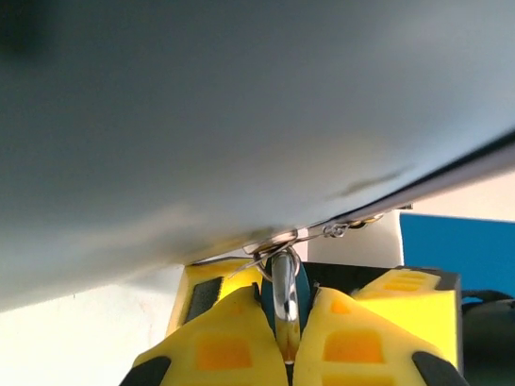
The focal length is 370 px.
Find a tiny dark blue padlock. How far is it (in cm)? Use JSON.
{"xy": [285, 289], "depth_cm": 7.8}
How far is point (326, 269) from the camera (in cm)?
18.2
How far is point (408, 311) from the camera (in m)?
0.10
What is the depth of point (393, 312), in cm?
10.0
